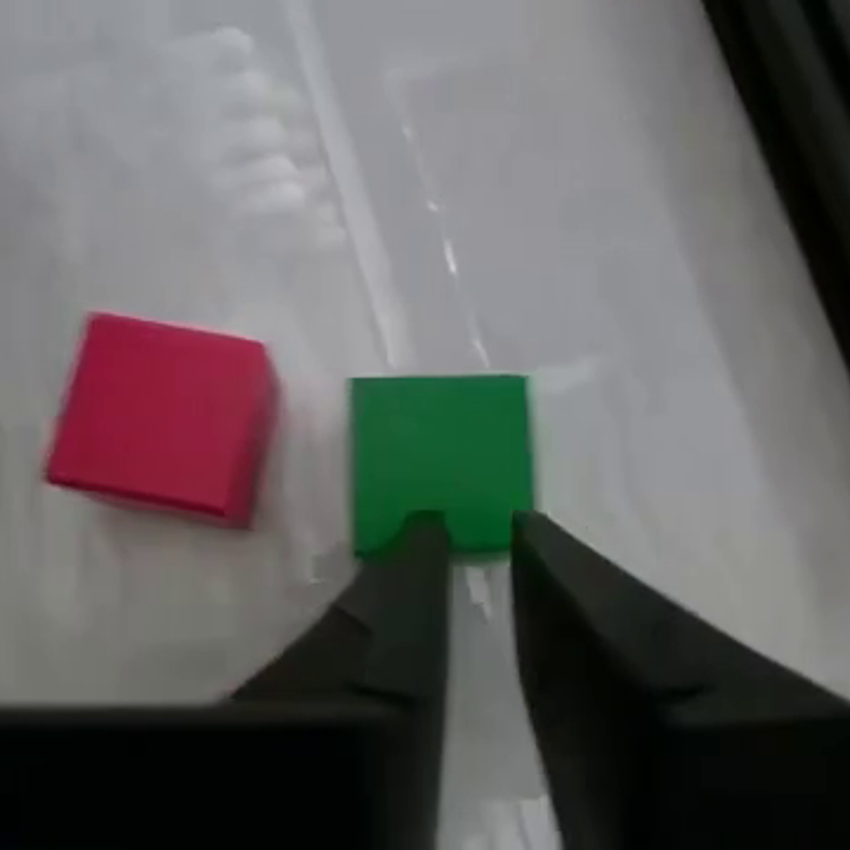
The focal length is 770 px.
Is the red block at (x=168, y=414) closer to the image's left edge than to its right edge?
a: yes b: no
Answer:
a
Of the red block at (x=168, y=414) and the small green block at (x=440, y=445), how many sit further left in the photo than the small green block at (x=440, y=445): none or one?
a: none b: one
Answer:
b
